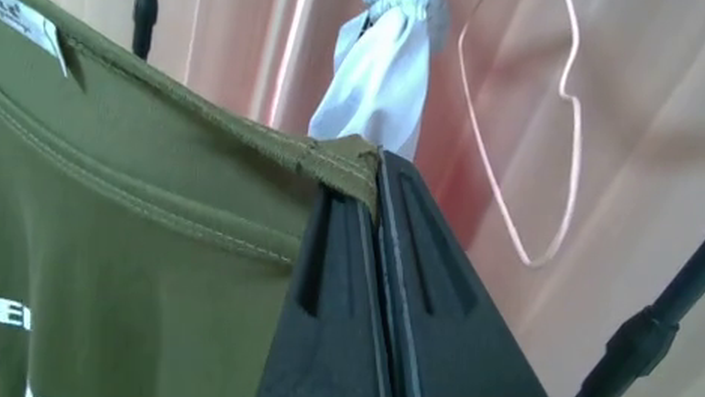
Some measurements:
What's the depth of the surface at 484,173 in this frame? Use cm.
62.4 centimetres
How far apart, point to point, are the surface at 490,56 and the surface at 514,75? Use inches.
1.4 inches
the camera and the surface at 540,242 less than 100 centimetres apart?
yes
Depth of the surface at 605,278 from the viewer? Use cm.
58.9 centimetres
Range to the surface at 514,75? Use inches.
22.4 inches
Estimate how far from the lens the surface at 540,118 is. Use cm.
57.3 centimetres
